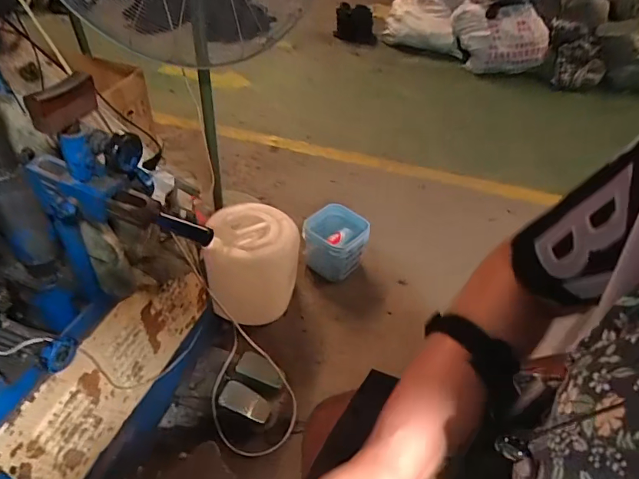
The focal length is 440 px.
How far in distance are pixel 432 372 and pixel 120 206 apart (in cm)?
48.1

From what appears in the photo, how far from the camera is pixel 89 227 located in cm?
76.4

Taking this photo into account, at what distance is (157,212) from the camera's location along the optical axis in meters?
0.625

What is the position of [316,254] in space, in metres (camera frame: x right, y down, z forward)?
(-0.008, 0.056, 1.643)

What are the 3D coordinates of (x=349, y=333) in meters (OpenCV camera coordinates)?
(0.110, 0.335, 1.564)

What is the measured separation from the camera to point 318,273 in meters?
1.698

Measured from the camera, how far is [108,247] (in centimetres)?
79.3

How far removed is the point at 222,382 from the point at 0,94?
0.887m

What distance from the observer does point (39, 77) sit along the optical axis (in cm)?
87.6

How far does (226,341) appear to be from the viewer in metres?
1.399

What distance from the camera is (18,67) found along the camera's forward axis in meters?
0.881

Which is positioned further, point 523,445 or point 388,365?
point 388,365

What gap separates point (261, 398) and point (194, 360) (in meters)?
0.245

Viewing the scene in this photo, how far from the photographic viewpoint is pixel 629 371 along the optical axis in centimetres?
19.8

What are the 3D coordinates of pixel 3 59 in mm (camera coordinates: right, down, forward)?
(-607, -346, 869)

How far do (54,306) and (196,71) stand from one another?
2.329 ft

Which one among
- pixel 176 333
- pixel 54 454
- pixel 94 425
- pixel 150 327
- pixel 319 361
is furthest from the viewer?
pixel 319 361

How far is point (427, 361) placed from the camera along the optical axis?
33.6cm

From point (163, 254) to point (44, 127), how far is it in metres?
0.395

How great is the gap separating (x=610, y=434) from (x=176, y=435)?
4.161ft

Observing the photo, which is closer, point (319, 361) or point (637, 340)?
point (637, 340)

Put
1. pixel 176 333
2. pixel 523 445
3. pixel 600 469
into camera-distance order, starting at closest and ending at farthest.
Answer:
1. pixel 600 469
2. pixel 523 445
3. pixel 176 333
